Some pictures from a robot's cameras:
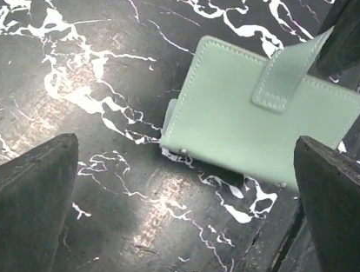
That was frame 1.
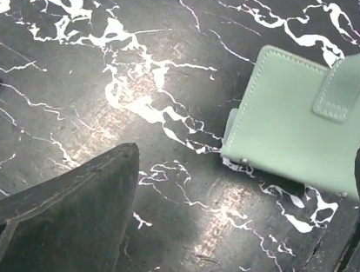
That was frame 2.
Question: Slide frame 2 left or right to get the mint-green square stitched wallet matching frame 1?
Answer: Left.

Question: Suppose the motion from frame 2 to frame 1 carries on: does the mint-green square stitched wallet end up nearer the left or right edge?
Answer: Left.

